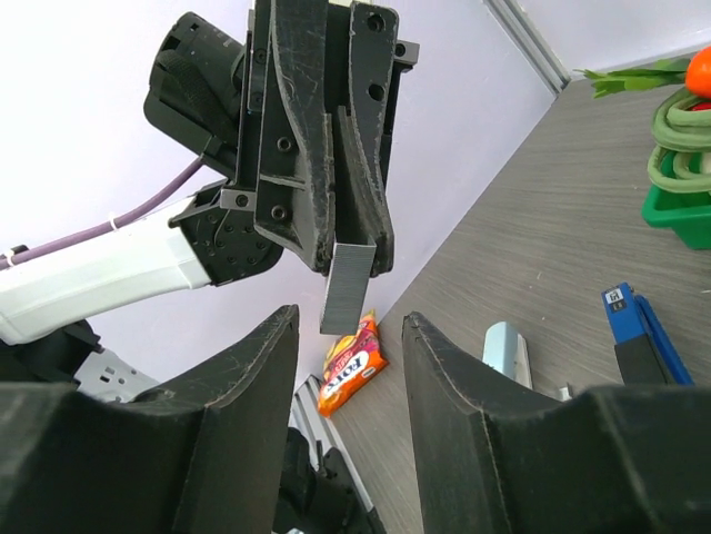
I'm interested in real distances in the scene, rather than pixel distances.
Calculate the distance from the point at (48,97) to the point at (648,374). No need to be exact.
Roughly 73 cm.
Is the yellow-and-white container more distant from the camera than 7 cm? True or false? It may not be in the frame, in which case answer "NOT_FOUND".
NOT_FOUND
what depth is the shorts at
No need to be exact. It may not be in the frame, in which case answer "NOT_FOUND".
NOT_FOUND
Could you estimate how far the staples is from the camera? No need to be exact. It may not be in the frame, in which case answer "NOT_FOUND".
I'd estimate 14 cm.
